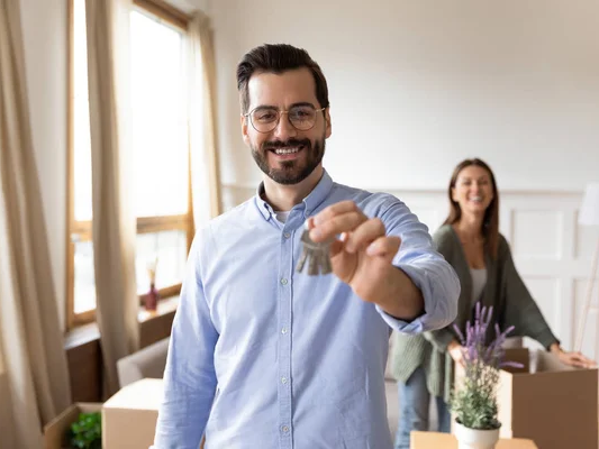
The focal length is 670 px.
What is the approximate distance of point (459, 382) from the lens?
7.11 ft

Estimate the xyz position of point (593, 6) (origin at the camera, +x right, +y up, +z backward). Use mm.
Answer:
(2159, 1603, -4869)

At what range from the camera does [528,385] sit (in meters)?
2.05

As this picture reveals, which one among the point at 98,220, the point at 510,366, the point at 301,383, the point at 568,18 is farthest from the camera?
the point at 568,18

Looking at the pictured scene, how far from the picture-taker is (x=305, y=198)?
49.8 inches

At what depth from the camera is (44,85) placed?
3.19 metres

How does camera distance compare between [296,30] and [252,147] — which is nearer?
[252,147]

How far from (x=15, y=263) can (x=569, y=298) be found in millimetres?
3854

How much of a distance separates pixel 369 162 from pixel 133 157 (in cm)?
208

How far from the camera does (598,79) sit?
492 centimetres

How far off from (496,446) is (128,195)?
7.95ft

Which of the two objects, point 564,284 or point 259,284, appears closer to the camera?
point 259,284

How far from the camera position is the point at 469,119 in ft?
16.7

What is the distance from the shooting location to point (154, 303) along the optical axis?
165 inches

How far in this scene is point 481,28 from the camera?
16.5 ft

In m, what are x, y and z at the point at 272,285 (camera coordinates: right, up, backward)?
(-0.05, -0.11, -1.22)

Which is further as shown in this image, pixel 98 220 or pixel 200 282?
pixel 98 220

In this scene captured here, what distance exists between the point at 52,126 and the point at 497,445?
246 cm

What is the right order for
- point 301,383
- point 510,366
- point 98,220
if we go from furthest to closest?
1. point 98,220
2. point 510,366
3. point 301,383

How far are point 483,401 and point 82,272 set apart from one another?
2427 millimetres

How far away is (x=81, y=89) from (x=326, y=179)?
2654mm

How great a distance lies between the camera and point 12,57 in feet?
8.87

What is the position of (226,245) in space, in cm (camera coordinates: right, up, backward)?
(-14, -4, -130)
